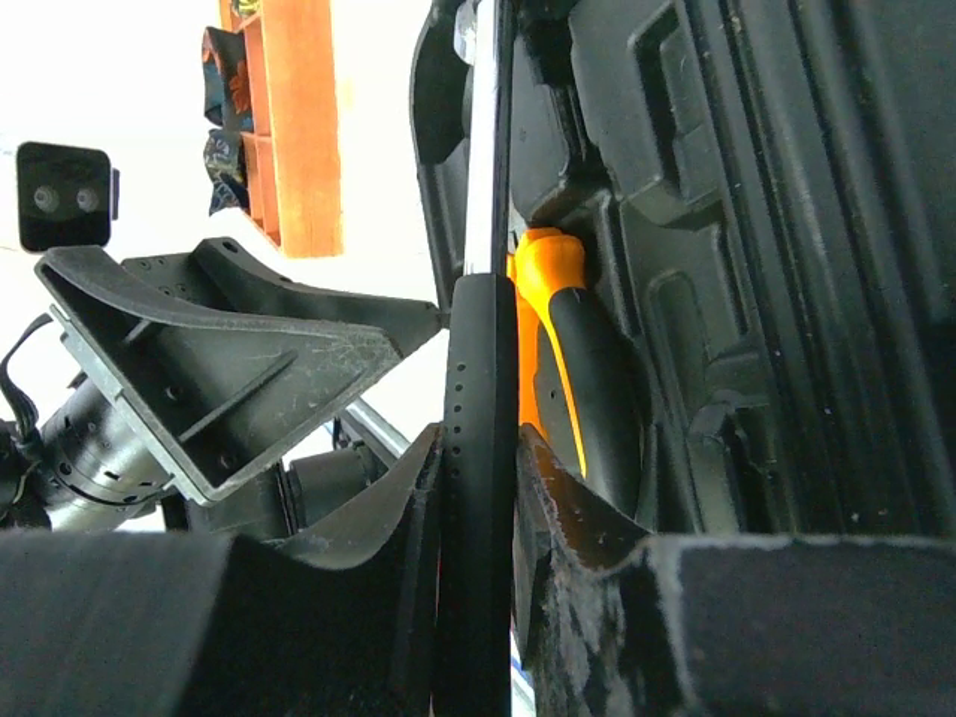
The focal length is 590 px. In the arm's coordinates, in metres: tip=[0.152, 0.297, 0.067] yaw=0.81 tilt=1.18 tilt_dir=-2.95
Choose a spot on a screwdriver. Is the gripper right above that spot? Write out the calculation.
Screwdriver: pixel (472, 643)
Going straight down, the gripper lands at: (600, 412)
Error right in the image ≈ 0.049 m, ignoring height (the point only appears left of the landing spot because of the viewpoint)
Error up in the image ≈ -0.013 m
Image right, in the arm's axes = (cos(yaw), sin(yaw)) = (cos(0.81), sin(0.81)) = (0.689, 0.724)
Image up, in the arm's axes = (-sin(yaw), cos(yaw)) = (-0.724, 0.689)
Move = error right × image right + error up × image up = 0.049 × (0.689, 0.724) + (-0.013) × (-0.724, 0.689) = (0.043, 0.027) m
Target = tip + move = (0.152, 0.297) + (0.043, 0.027) = (0.195, 0.324) m
Distance to move = √(0.043² + 0.027²) = 0.051 m
Lined up (within 0.02 m)? 0.051 ≥ 0.02, so no
